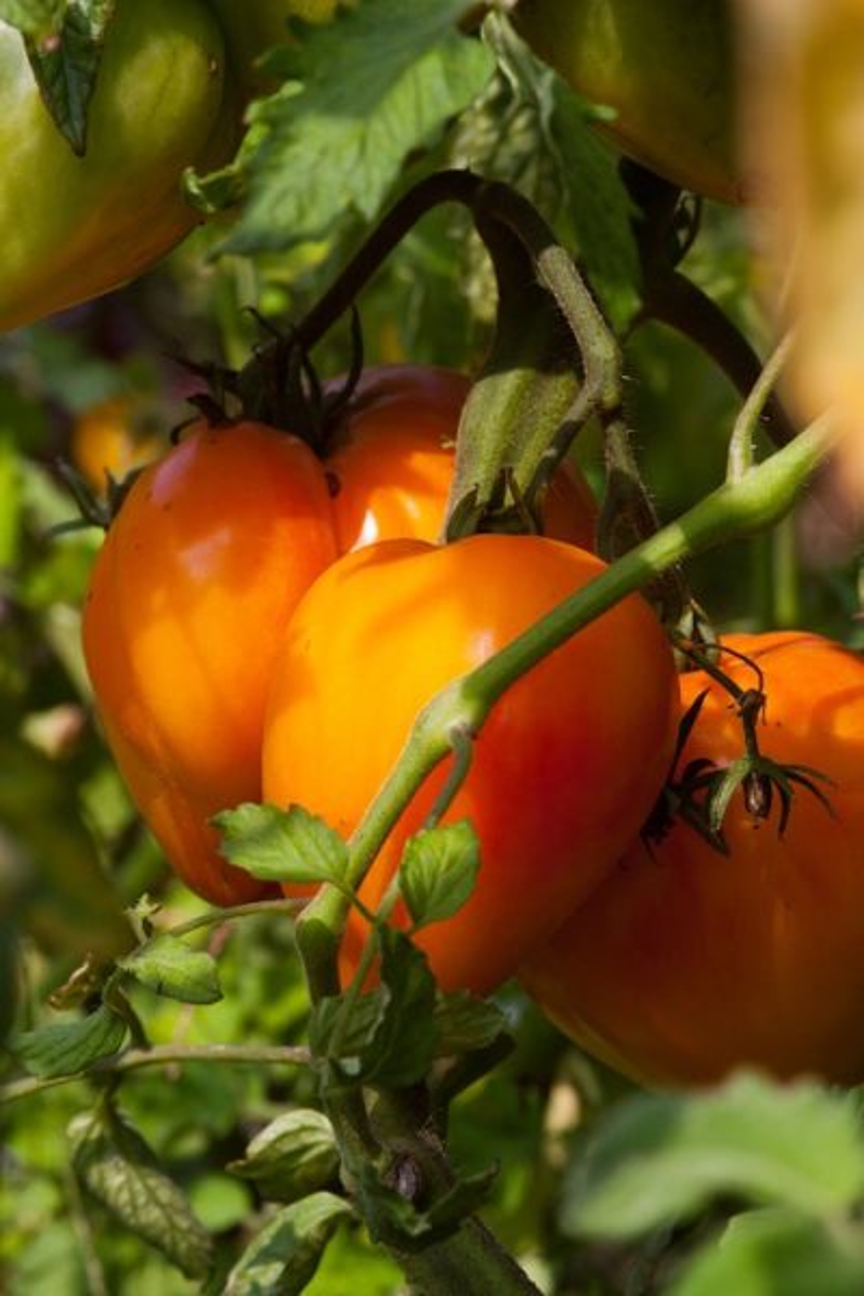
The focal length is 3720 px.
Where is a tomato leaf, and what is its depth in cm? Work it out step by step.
Location: (137, 1189)
Opposite edges: (76, 1117), (206, 1273)
Size in pixels = sqrt((206 - 76)^2 + (1273 - 1117)^2) = 203 px
Real size: about 4.3 cm
Depth = focal length * real size / size in pixels = 3720 * 4.3 / 203 = 78.8 cm
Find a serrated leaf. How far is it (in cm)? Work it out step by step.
Location: (597, 210)
Opposite edges: (560, 78), (625, 331)
Size in pixels = sqrt((625 - 560)^2 + (331 - 78)^2) = 261 px
Real size: about 4.7 cm
Depth = focal length * real size / size in pixels = 3720 * 4.7 / 261 = 67.0 cm
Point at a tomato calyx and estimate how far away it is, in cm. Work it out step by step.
Location: (724, 780)
Opposite edges: (724, 854), (733, 649)
Size in pixels = sqrt((733 - 724)^2 + (854 - 649)^2) = 205 px
Real size: about 3.9 cm
Depth = focal length * real size / size in pixels = 3720 * 3.9 / 205 = 70.8 cm
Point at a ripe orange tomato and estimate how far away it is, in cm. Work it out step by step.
Location: (245, 592)
Opposite edges: (124, 774), (400, 368)
Size in pixels = sqrt((400 - 124)^2 + (774 - 368)^2) = 491 px
Real size: about 9.8 cm
Depth = focal length * real size / size in pixels = 3720 * 9.8 / 491 = 74.2 cm
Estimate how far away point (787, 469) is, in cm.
67.1
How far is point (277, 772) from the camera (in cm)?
69.2
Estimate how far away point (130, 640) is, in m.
0.741
